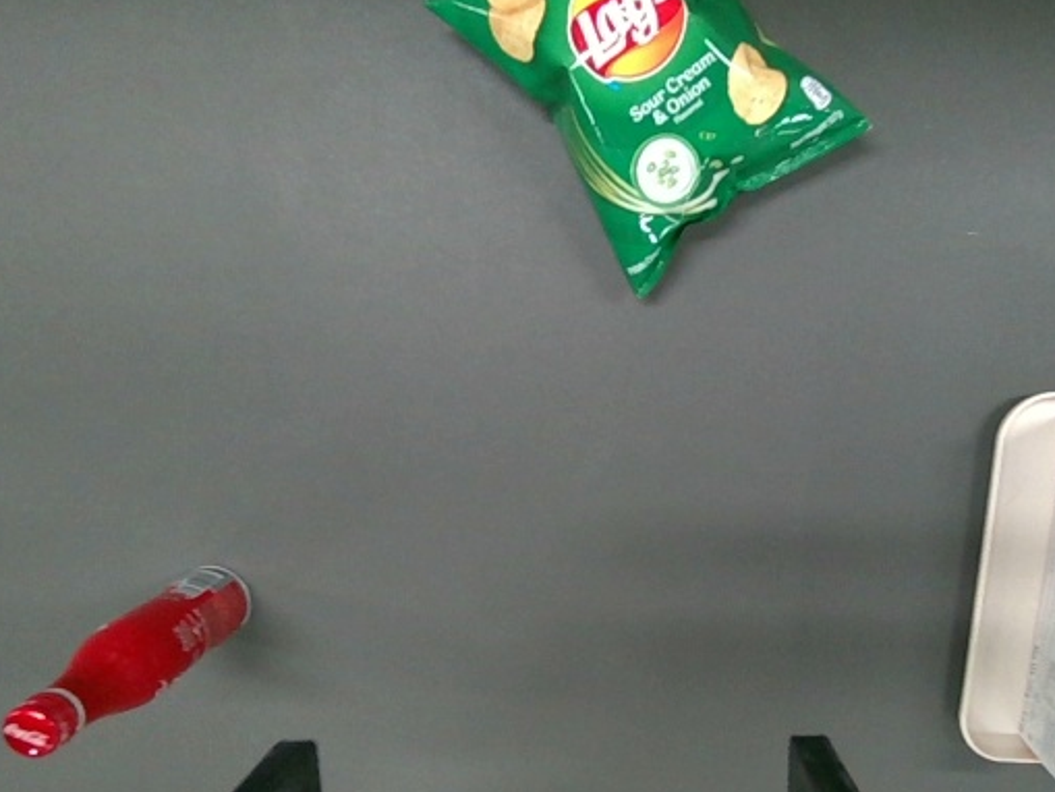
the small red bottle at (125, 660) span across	5.0 cm
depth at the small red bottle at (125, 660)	43.6 cm
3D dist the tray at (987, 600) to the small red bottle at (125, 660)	54.1 cm
